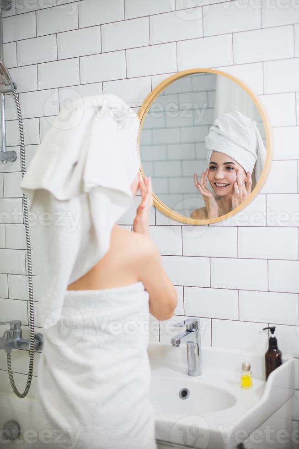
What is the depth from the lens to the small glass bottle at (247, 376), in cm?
130.2
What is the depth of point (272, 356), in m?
1.31
